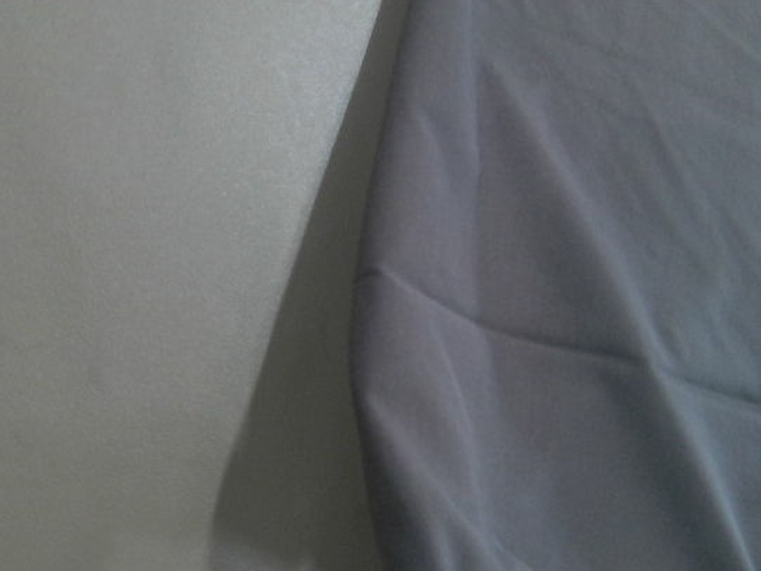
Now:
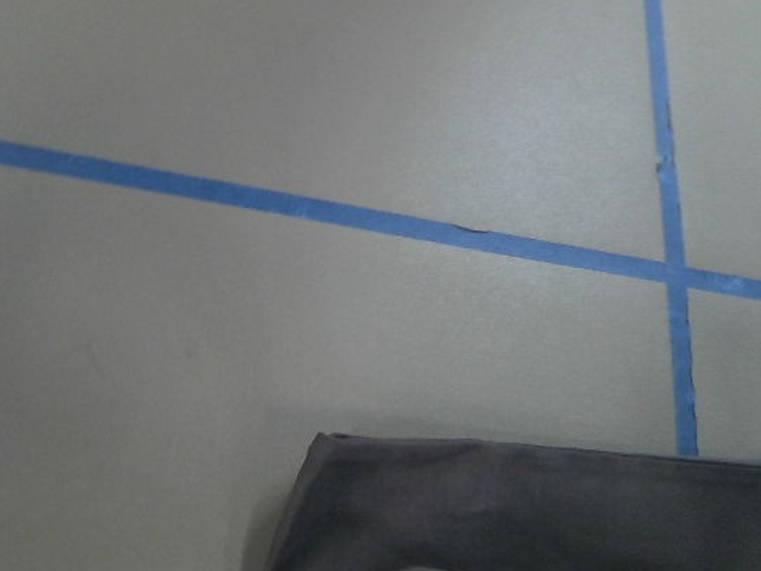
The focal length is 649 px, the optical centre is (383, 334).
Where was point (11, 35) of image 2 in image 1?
out of view
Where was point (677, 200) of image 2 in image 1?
out of view
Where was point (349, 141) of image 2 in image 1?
out of view
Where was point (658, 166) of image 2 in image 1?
out of view
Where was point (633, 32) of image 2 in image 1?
out of view
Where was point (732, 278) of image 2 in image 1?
out of view
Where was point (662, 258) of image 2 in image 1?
out of view
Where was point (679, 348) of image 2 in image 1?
out of view
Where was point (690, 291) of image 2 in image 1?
out of view
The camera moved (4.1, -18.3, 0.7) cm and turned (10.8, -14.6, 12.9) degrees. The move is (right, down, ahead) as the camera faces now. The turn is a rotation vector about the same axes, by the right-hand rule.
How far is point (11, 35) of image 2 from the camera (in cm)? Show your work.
Match in image 1: out of view, so can't triangulate
Depth by eye ≈ 26.4 cm
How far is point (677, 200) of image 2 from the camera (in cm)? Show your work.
Match in image 1: out of view, so can't triangulate
Depth by eye ≈ 30.2 cm
